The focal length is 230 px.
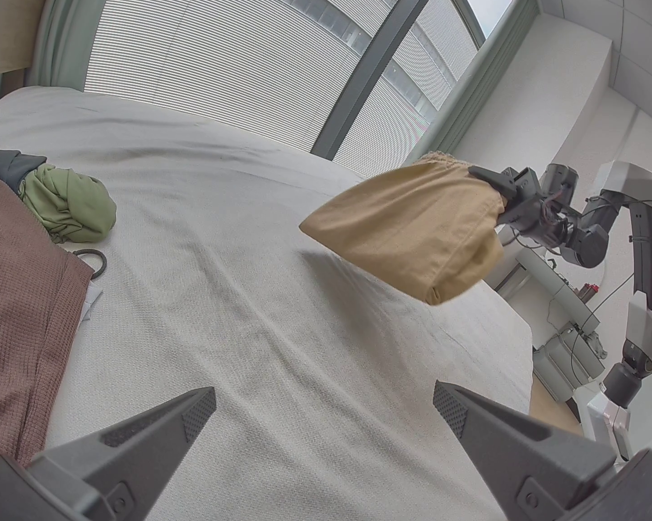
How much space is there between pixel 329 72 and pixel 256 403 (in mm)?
1593

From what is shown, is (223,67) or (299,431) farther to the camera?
(223,67)

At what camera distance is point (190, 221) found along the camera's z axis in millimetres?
292

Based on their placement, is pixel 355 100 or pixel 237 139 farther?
pixel 355 100

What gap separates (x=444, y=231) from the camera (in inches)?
8.99

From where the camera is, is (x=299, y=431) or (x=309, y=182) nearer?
(x=299, y=431)

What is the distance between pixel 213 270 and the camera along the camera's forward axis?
25.0cm

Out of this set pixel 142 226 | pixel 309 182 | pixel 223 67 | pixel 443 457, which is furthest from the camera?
pixel 223 67

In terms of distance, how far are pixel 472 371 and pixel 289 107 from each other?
1.452 meters

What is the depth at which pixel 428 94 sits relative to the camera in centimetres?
148.2

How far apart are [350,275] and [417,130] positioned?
1.807 metres

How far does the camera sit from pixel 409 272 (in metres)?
0.222

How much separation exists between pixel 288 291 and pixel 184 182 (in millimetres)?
272

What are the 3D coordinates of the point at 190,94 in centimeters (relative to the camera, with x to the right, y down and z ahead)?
(-62.6, -78.7, 86.8)

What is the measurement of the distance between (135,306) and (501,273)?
2.828 meters

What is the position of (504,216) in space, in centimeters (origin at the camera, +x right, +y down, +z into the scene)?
(24.7, -6.3, 27.6)

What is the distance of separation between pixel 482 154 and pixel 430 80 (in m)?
0.771

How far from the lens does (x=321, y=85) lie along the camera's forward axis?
120.6 cm

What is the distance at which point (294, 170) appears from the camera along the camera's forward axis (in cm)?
76.7

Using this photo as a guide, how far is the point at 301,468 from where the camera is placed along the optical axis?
13.5cm

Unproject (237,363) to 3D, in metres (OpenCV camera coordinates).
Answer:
(-0.077, 0.089, 0.183)

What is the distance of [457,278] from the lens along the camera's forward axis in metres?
0.204

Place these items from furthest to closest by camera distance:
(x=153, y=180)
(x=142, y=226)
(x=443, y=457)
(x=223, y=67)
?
(x=223, y=67), (x=153, y=180), (x=142, y=226), (x=443, y=457)
